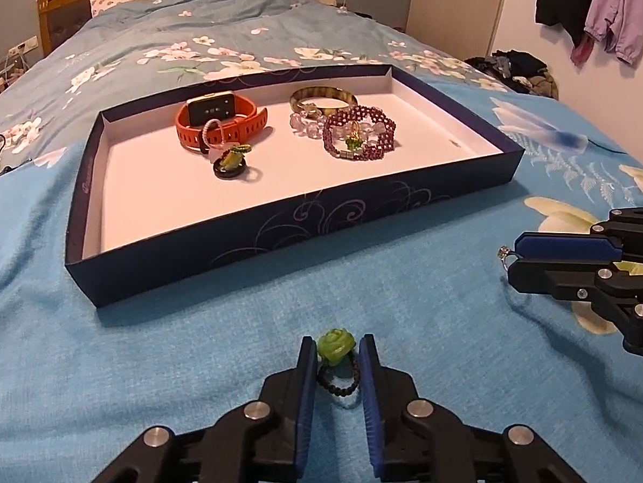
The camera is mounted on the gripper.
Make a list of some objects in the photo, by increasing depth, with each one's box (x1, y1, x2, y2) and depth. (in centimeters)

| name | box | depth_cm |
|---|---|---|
| orange smartwatch | [175, 92, 268, 154] | 21.4 |
| purple beaded bracelet | [323, 105, 396, 161] | 24.4 |
| brown bangle | [290, 86, 358, 119] | 25.0 |

